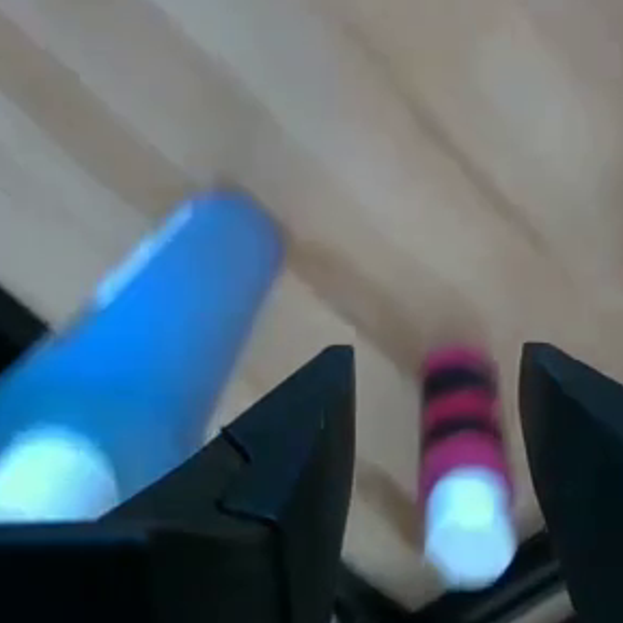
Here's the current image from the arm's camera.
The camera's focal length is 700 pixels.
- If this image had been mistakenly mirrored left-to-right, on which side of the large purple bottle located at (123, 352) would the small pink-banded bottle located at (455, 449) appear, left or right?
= left
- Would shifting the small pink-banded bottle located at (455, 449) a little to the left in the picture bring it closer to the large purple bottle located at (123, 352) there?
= yes
